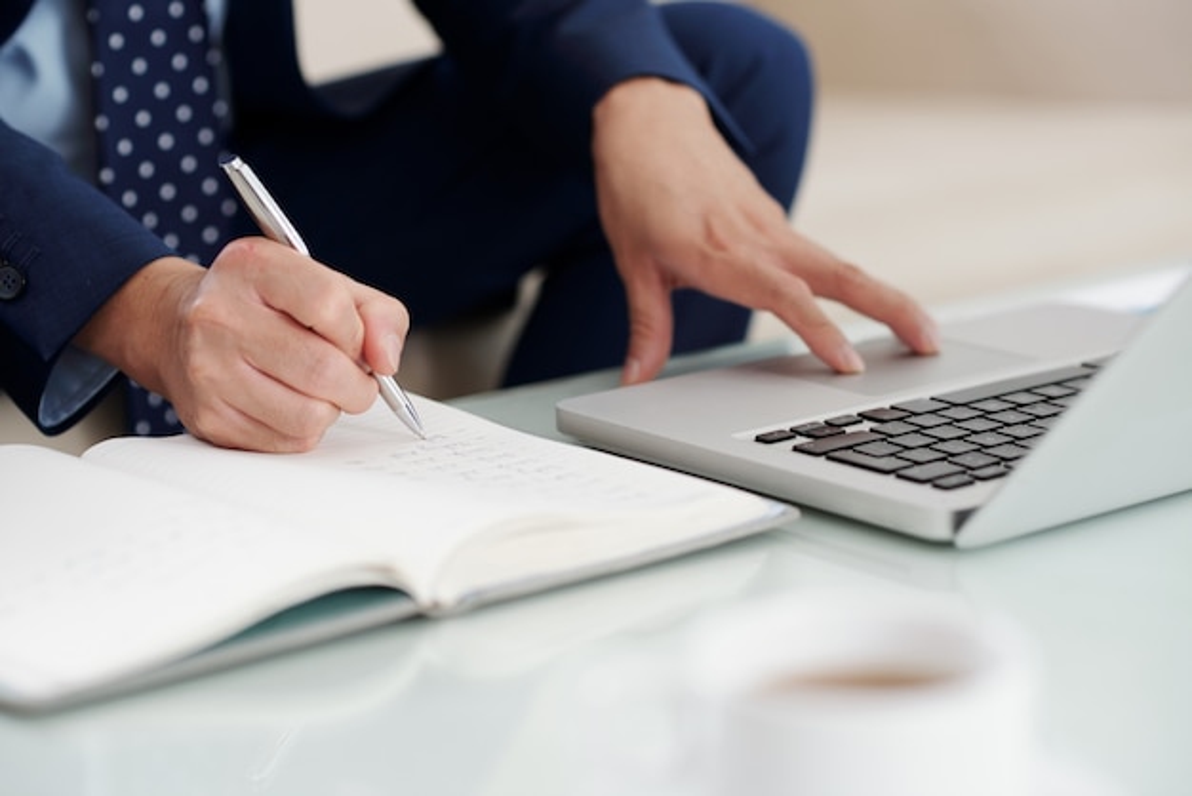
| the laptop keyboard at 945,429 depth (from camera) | 0.983 metres |
